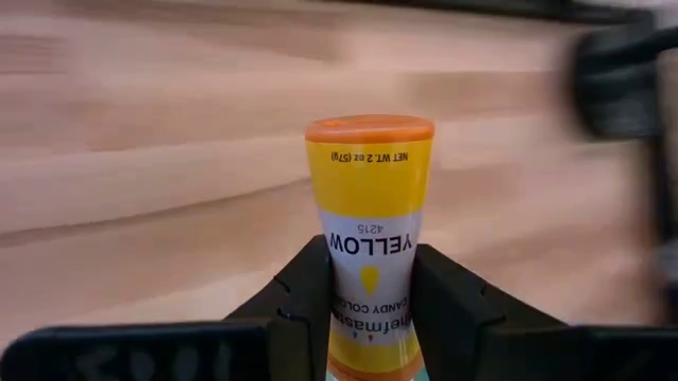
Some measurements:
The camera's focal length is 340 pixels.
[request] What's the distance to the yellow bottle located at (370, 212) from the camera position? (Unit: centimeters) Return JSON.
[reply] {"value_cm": 8.2}
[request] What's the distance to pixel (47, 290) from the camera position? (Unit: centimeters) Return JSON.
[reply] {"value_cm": 18.2}
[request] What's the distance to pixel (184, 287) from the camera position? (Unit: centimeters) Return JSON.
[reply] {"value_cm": 21.0}
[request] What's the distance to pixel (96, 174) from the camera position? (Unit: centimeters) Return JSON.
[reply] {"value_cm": 19.3}
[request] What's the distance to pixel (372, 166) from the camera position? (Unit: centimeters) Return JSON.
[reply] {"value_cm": 7.9}
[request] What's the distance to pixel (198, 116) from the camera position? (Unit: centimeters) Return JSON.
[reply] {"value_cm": 21.6}
